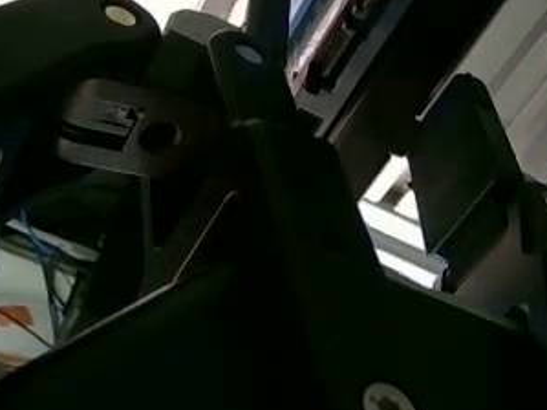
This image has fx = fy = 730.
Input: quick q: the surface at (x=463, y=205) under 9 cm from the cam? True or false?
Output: False
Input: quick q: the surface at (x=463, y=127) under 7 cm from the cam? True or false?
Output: False
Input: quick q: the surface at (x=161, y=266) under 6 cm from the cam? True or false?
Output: False
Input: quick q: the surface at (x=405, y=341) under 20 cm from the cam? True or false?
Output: True
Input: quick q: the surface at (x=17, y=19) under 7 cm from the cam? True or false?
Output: False
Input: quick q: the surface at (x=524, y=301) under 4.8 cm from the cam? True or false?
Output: False
